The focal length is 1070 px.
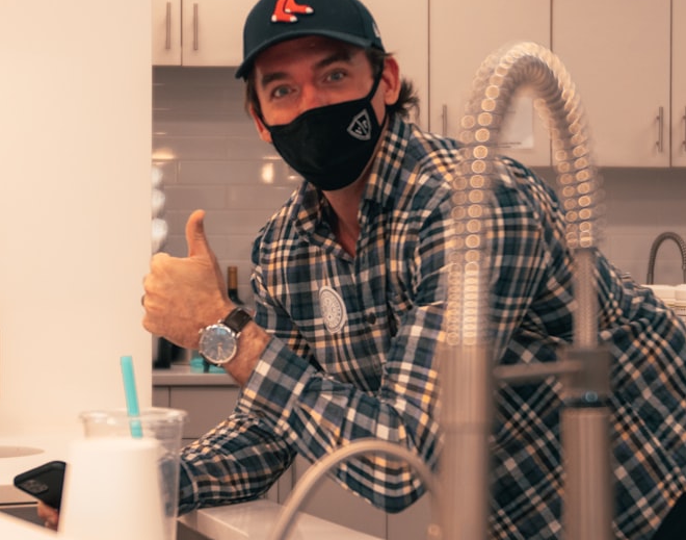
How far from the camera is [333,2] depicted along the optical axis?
1450mm

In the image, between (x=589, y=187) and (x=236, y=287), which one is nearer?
(x=589, y=187)

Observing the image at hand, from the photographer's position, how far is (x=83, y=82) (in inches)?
84.7

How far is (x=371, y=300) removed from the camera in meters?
1.54

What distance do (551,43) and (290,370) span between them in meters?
2.54

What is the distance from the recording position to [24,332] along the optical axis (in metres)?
2.14

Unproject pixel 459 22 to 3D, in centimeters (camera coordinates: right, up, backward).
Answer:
(38, 81, -354)

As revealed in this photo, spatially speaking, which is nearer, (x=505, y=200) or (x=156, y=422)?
(x=156, y=422)

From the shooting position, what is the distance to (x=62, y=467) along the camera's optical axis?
1.30 metres

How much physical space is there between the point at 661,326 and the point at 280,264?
22.2 inches

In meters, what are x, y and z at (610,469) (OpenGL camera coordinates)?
(0.16, -0.12, -0.63)

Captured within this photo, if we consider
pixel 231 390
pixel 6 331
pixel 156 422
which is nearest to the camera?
pixel 156 422

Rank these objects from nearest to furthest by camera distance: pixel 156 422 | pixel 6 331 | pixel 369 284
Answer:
pixel 156 422 < pixel 369 284 < pixel 6 331

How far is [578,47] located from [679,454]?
7.74ft

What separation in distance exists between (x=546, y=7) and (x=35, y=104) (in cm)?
202

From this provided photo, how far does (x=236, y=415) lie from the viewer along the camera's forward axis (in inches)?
61.9

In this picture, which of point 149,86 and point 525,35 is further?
point 525,35

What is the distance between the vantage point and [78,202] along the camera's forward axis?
215 cm

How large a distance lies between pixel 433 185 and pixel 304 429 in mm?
359

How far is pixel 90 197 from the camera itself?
2.15 metres

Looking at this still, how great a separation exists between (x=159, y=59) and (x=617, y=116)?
60.4 inches

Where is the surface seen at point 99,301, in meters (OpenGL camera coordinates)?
(-0.50, -0.06, -2.15)

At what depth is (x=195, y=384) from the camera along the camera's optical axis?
3.12 metres
